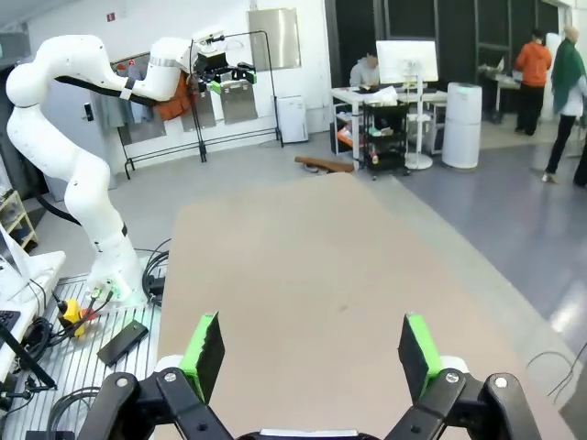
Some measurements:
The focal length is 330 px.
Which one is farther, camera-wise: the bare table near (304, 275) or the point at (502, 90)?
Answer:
The point at (502, 90) is the more distant one.
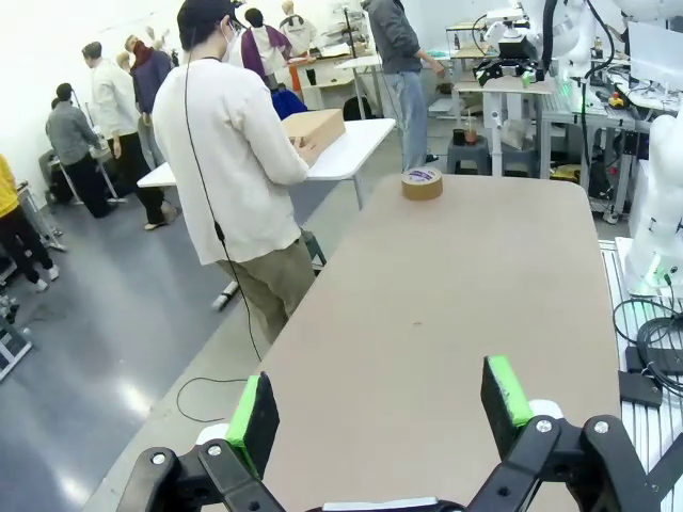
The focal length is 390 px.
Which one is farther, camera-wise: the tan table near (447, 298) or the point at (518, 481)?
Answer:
The tan table near (447, 298) is the more distant one.
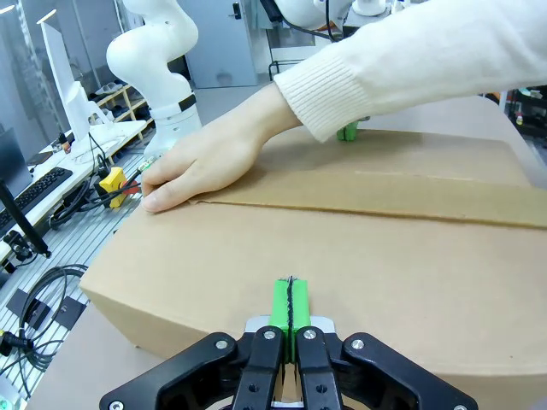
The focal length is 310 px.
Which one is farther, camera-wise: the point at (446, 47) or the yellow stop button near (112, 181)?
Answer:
The yellow stop button near (112, 181) is the more distant one.
